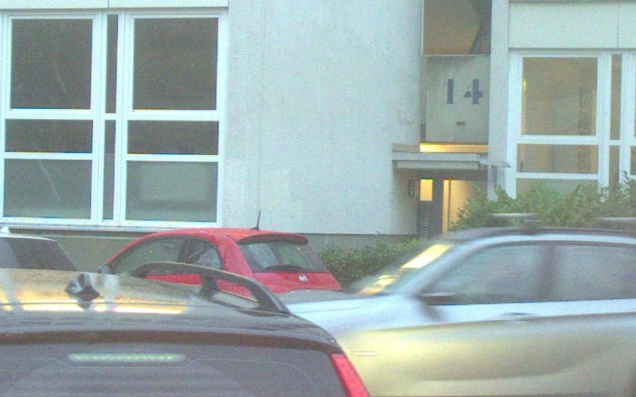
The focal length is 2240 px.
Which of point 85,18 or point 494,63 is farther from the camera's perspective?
point 494,63

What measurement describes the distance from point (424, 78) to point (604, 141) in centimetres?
308

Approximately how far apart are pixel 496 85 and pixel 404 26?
224 cm

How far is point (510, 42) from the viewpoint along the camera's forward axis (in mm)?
35321

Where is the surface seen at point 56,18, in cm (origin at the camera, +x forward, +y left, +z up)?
(3038, 355, 242)

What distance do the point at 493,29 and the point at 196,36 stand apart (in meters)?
7.42

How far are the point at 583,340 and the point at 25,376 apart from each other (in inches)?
414

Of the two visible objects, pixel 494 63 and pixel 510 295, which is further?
pixel 494 63

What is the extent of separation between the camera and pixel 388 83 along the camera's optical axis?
3423cm

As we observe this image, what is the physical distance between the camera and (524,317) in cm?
1527

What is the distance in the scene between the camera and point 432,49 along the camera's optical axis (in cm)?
3630

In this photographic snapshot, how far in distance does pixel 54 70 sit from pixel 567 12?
26.7 feet

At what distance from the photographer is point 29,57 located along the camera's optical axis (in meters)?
30.6

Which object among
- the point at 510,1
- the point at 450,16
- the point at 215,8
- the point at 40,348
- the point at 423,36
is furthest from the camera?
the point at 510,1

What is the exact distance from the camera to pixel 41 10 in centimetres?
3049

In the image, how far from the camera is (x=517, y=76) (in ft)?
116

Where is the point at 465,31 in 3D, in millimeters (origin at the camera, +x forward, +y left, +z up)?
(40563, -2658, 3000)

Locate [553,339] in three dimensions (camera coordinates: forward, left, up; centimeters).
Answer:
(1525, -160, -95)

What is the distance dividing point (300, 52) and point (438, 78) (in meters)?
6.46

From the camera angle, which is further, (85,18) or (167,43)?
(167,43)

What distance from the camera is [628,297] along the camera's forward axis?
1554 cm

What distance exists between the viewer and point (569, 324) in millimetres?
15239

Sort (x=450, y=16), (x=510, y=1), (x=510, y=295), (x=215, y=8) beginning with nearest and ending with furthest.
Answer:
(x=510, y=295) → (x=215, y=8) → (x=450, y=16) → (x=510, y=1)
